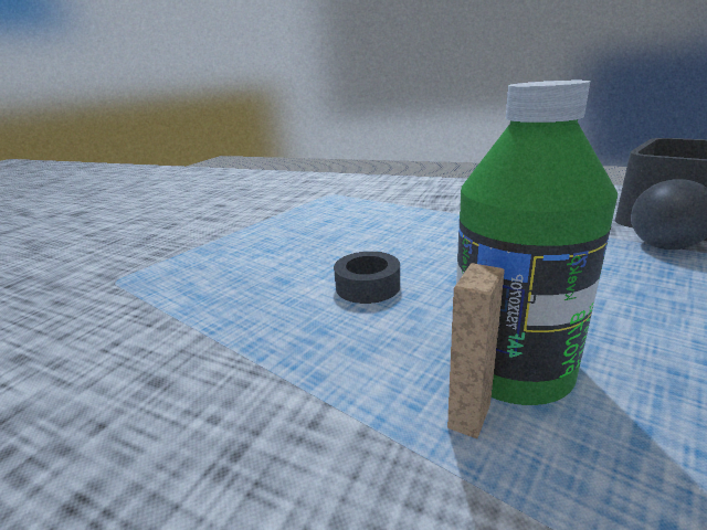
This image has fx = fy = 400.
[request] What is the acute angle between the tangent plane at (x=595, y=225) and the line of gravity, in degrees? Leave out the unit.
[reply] 0
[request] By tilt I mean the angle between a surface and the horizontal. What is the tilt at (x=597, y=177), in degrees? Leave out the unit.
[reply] 55
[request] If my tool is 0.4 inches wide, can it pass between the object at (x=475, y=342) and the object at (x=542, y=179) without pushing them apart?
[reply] Nope
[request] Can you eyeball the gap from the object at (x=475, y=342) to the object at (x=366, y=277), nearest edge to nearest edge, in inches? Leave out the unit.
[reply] 4.1
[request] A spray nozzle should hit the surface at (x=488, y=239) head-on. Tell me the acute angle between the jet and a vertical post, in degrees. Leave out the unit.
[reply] 89
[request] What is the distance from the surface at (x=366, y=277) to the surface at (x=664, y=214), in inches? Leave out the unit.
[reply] 9.3
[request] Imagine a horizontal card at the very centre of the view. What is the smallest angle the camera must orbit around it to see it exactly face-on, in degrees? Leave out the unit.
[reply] 64
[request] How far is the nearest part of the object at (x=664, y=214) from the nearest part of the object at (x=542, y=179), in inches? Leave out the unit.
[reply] 6.2
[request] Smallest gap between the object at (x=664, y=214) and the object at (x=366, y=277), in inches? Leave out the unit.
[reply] 7.9
